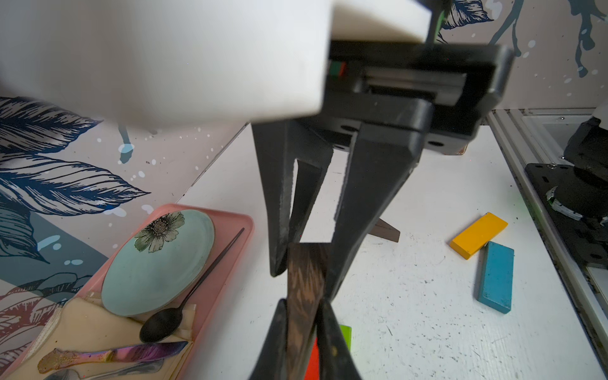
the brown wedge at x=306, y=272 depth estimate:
10 centimetres
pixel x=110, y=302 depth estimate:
34 centimetres
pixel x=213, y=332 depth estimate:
31 centimetres
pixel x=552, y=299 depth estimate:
27 centimetres
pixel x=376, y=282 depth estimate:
32 centimetres
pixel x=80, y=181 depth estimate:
39 centimetres
